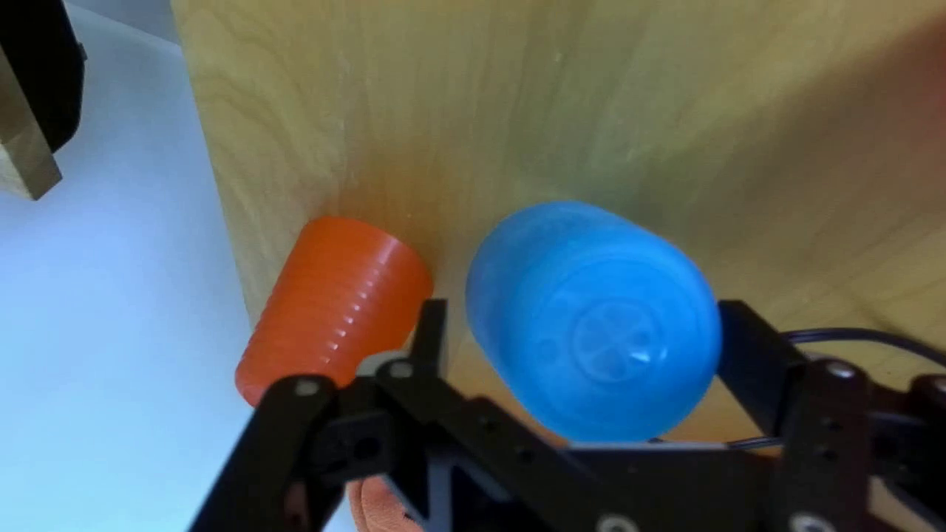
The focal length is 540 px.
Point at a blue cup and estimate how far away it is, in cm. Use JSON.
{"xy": [613, 332], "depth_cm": 14.3}
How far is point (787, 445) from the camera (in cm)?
8.8
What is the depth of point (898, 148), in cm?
16.6
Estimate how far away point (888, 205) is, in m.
0.181
